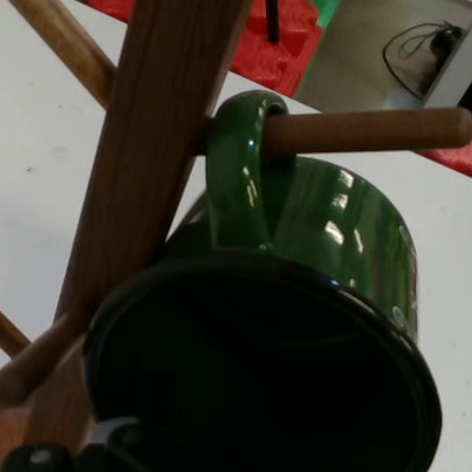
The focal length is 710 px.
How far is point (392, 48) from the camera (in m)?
2.228
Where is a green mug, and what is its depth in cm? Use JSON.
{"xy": [266, 383], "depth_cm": 20.8}
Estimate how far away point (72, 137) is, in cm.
60.0
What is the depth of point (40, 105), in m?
0.616
